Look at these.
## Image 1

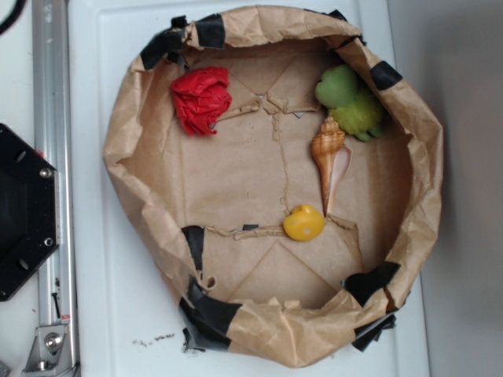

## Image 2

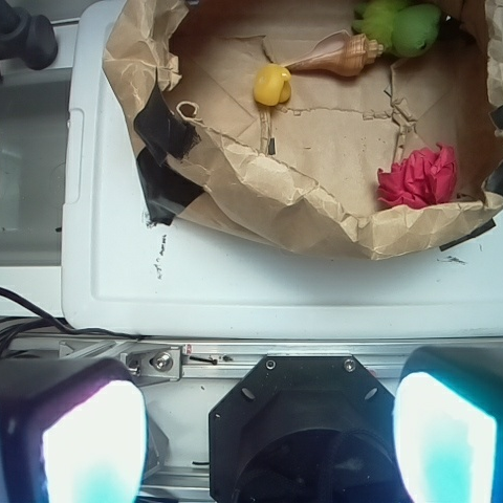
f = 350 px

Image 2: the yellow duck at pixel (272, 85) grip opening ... 0.03 meters
